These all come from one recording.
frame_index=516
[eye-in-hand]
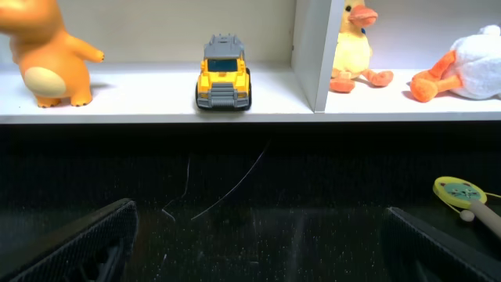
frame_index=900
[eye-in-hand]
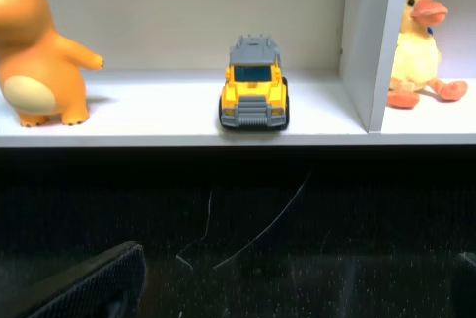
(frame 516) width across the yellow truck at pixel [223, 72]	54 mm.
